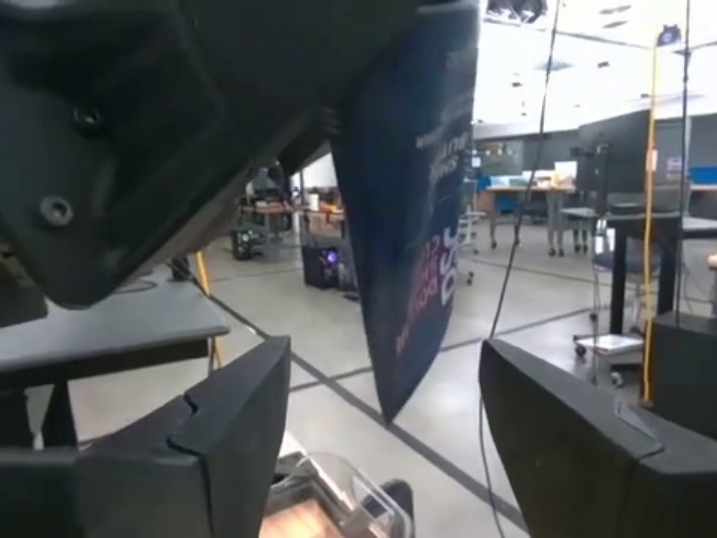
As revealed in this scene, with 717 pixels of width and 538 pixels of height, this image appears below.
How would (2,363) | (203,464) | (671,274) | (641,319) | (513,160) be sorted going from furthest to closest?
1. (513,160)
2. (641,319)
3. (671,274)
4. (2,363)
5. (203,464)

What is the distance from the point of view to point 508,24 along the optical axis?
5002 mm

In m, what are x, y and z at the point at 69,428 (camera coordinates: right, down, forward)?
(-0.737, 0.406, 1.210)

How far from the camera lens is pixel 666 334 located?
6.710ft

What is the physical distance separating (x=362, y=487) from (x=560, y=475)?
0.465 metres

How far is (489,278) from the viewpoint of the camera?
5.528 meters

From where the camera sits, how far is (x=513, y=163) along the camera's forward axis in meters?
5.731

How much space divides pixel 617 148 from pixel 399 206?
9.660 feet

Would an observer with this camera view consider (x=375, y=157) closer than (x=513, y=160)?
Yes

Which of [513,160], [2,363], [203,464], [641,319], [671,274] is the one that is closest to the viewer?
[203,464]

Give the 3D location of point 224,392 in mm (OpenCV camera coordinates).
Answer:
(-21, 19, 75)

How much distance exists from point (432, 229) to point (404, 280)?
0.044 feet

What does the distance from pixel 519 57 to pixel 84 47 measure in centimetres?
581.5

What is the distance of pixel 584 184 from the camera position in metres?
2.938

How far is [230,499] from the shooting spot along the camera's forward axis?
6.8cm

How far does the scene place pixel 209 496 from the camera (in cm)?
6.0

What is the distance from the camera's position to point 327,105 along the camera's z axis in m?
0.075

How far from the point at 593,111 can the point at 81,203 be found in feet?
19.498

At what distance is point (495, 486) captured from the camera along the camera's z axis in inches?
79.77

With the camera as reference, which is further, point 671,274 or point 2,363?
point 671,274

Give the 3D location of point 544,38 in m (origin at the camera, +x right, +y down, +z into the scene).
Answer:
(1.936, -2.402, 5.055)

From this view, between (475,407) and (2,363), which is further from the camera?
(475,407)

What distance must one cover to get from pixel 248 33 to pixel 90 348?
0.861 meters

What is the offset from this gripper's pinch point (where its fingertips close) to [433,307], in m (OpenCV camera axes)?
(0.009, -0.010, 0.006)

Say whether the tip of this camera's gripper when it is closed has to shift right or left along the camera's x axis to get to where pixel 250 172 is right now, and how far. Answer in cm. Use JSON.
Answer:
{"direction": "left", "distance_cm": 2.7}

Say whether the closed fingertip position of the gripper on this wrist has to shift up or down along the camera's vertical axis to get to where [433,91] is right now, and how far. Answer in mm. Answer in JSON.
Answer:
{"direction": "up", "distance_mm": 47}

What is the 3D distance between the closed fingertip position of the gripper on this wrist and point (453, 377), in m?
3.145
